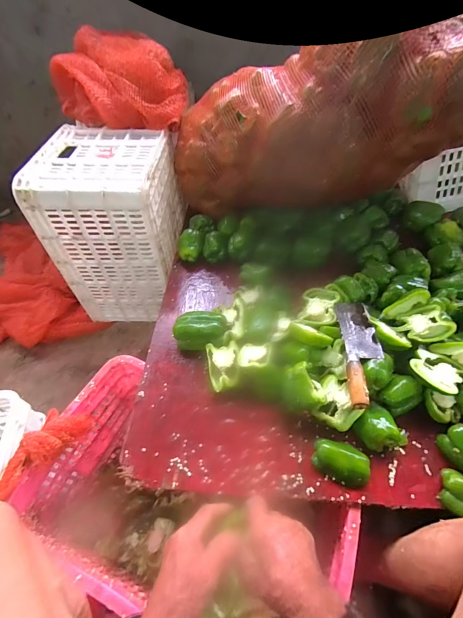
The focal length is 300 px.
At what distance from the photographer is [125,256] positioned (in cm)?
78.4

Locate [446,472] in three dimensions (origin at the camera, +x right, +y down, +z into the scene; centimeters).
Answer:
(34.2, 26.1, 47.5)

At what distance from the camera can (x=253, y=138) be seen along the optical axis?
664 mm

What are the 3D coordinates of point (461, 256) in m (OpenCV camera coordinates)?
(0.531, -0.122, 0.689)

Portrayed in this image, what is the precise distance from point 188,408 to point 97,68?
869 millimetres

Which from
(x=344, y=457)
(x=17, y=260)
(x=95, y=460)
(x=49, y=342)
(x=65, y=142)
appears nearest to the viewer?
(x=344, y=457)

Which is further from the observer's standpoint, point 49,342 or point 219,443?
point 49,342

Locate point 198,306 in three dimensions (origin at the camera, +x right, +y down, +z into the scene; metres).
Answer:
(-0.079, -0.006, 0.707)

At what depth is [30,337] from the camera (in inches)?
36.99

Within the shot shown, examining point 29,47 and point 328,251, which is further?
point 29,47

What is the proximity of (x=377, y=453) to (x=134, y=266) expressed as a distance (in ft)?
2.299

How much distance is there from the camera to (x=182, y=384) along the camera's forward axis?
0.595m

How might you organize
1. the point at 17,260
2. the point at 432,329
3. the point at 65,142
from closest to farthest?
1. the point at 432,329
2. the point at 65,142
3. the point at 17,260

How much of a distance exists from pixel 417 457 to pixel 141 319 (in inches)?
32.27

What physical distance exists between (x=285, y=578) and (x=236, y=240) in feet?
2.136

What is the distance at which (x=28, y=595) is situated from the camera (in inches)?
11.90

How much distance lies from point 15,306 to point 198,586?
39.23 inches

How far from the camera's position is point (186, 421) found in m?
0.549

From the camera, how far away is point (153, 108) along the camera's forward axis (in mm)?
768

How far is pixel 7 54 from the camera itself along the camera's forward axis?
102.2cm

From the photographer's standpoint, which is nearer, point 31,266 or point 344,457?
point 344,457

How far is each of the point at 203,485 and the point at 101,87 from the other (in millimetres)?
945

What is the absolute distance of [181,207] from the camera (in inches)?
39.10
